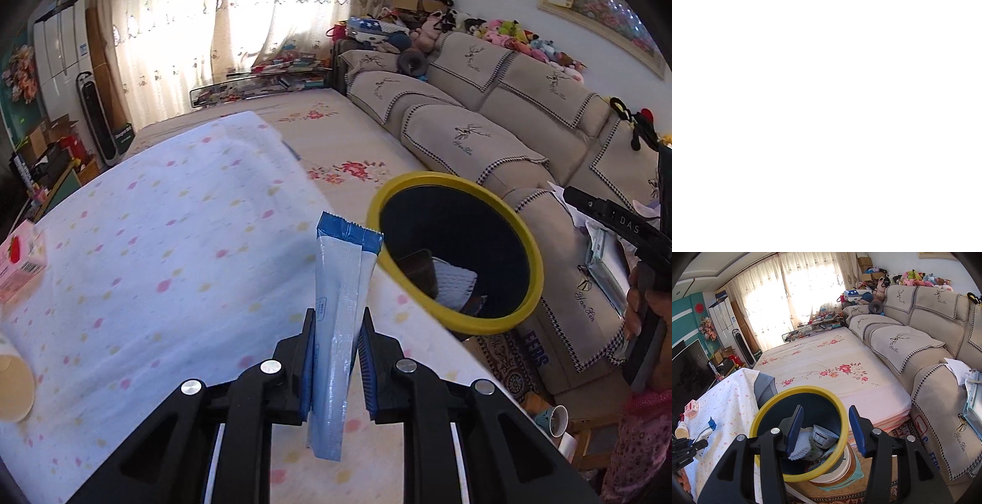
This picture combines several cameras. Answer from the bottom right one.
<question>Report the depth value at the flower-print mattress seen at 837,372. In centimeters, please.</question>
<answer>Maybe 112 cm.</answer>
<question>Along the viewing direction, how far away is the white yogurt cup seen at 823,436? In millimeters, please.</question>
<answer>Close to 315 mm.</answer>
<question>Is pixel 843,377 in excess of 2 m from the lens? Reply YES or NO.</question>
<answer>NO</answer>
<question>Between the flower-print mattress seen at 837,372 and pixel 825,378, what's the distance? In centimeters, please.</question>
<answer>Roughly 12 cm in a straight line.</answer>
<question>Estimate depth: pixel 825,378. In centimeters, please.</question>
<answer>110 cm, roughly.</answer>
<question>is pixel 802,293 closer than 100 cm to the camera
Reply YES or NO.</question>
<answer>NO</answer>
